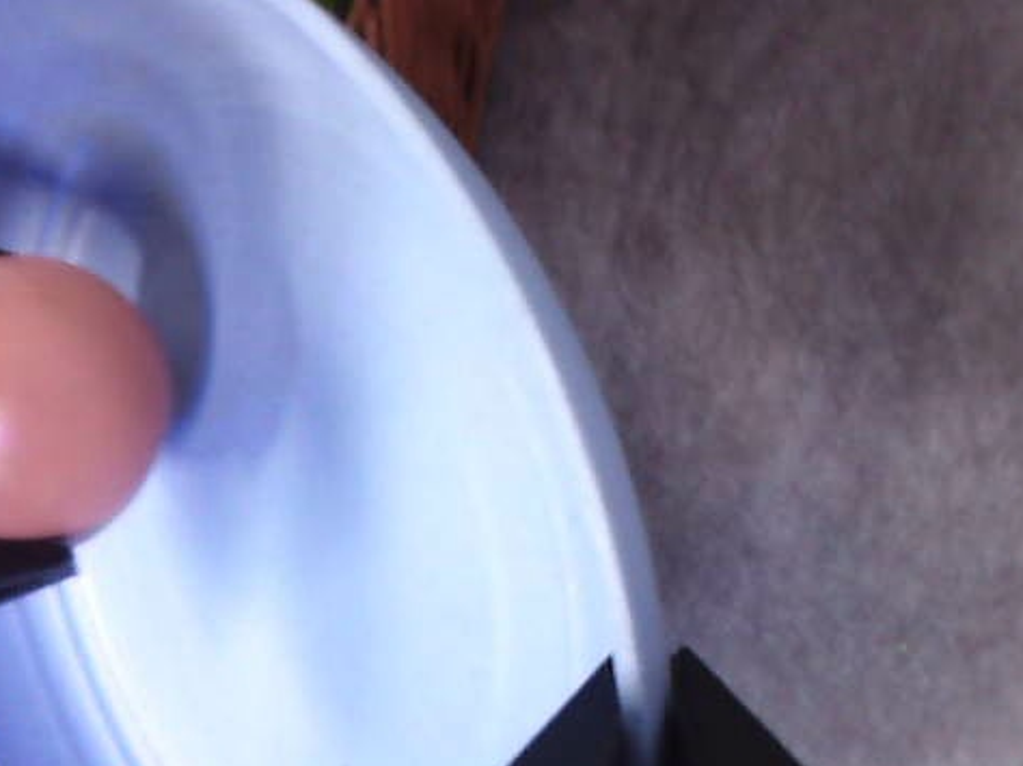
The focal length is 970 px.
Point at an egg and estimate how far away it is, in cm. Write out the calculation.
Location: (37, 391)
Edge pixels: (56, 260), (56, 536)
Size in pixels = 536 - 260 = 276 px
Real size ≈ 4.8 cm
Depth = focal length × real size / size in pixels = 970 × 4.8 / 276 = 16.9 cm
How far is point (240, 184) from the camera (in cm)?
15.6
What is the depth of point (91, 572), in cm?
21.4
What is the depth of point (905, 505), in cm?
20.8
